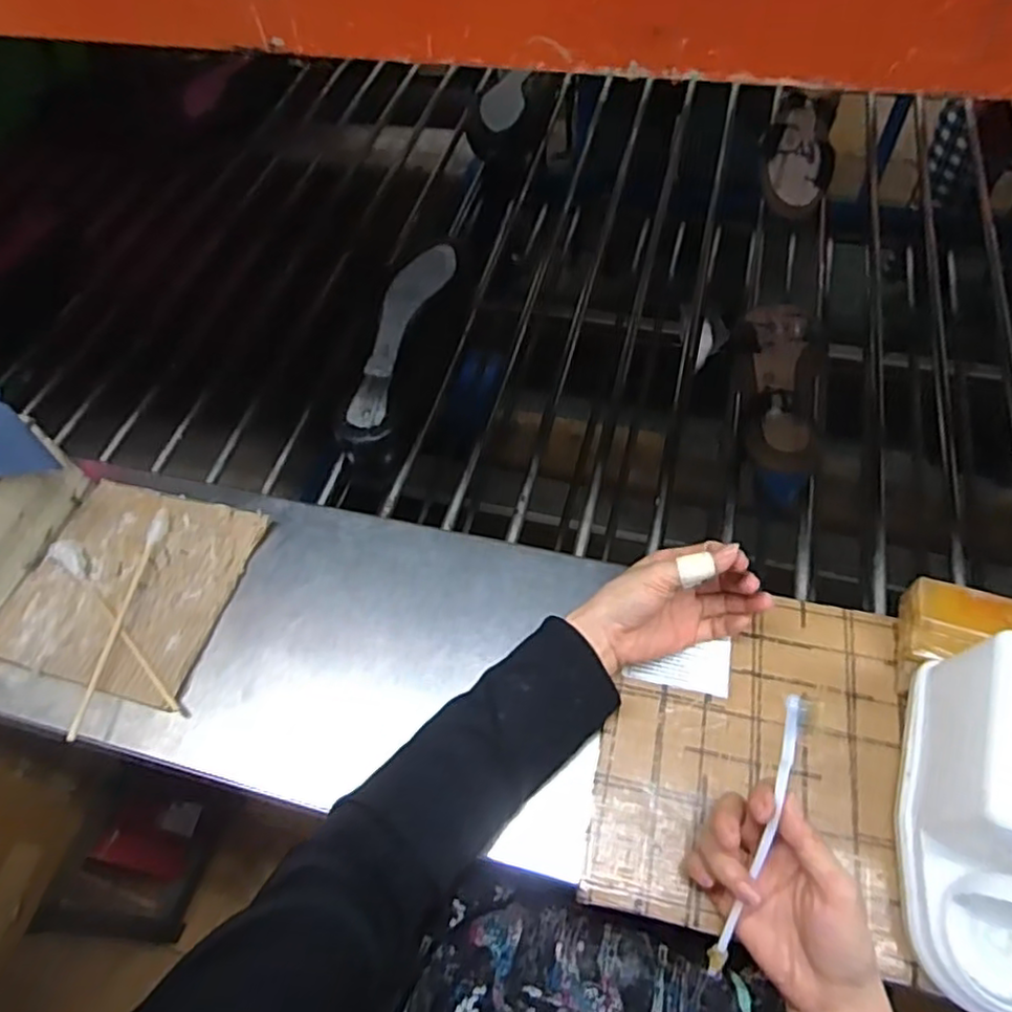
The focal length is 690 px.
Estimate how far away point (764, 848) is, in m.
0.40
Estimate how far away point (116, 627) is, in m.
0.55
